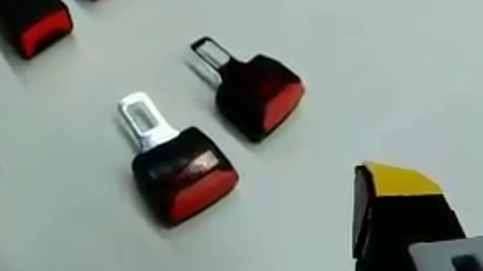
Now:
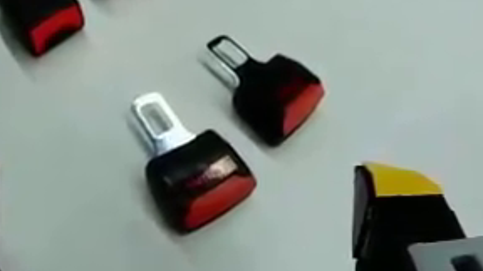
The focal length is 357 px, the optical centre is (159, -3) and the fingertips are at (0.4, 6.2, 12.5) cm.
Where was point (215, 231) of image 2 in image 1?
[199, 225]
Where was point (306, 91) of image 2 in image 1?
[286, 89]
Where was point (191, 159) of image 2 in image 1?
[175, 155]
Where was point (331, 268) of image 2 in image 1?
[315, 262]
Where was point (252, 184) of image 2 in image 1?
[234, 179]
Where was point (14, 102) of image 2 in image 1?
[6, 104]
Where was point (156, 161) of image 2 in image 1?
[142, 157]
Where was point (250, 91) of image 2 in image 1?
[232, 89]
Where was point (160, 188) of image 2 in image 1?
[146, 183]
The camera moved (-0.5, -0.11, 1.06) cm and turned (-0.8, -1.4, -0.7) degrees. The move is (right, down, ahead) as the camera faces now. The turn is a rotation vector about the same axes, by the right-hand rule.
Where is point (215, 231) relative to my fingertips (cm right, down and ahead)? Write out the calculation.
In image 1: (199, 225)
Lens distortion: too large to triangulate
Estimated depth ≈ 17.5 cm
Right of the camera ≈ 3.3 cm
Down from the camera ≈ 13.8 cm
From the fingertips = (right, down, depth) - fingertips = (3.3, 13.8, 17.5) - (0.4, 6.2, 12.5) = (2.9, 7.6, 5.0) cm
Between the fingers? no
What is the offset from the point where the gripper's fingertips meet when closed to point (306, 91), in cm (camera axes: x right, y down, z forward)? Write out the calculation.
In image 1: (286, 89)
Lens distortion: too large to triangulate
Estimated depth ≈ 21.8 cm
Right of the camera ≈ 9.7 cm
Down from the camera ≈ 6.3 cm
From the fingertips = (right, down, depth) - fingertips = (9.7, 6.3, 21.8) - (0.4, 6.2, 12.5) = (9.3, 0.1, 9.3) cm
Between the fingers? no
